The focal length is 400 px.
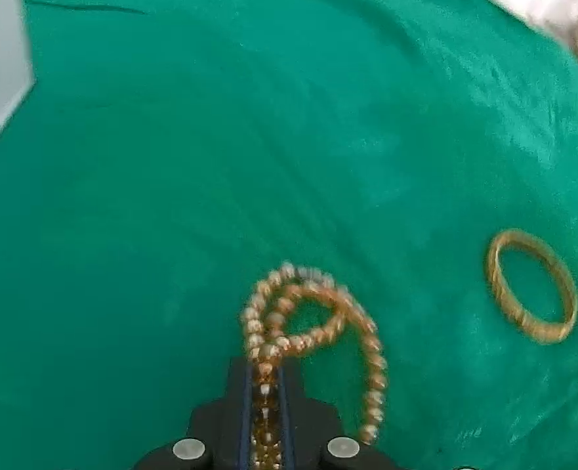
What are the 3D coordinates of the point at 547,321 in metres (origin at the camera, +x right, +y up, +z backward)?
(0.133, -0.041, -0.175)

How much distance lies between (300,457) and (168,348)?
2.80 inches

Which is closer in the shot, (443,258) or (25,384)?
(25,384)

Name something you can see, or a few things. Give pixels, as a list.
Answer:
- necklace (317,336)

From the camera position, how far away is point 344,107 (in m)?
0.240

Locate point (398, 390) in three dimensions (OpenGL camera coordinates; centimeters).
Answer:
(4.1, -5.5, -13.7)

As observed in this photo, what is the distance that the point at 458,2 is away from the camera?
53.2cm

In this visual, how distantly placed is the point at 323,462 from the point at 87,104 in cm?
21.0

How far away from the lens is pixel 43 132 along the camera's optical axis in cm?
18.0

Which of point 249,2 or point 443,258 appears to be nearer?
point 443,258

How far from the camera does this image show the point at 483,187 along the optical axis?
225 mm

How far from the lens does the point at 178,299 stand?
0.464 feet

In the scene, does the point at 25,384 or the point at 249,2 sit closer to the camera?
the point at 25,384

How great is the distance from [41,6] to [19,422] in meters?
0.351

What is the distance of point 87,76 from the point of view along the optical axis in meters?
0.216

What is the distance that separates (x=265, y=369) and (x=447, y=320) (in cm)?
8.9

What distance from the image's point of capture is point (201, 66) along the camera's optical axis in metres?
0.241

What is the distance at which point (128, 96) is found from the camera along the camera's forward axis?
8.23 inches
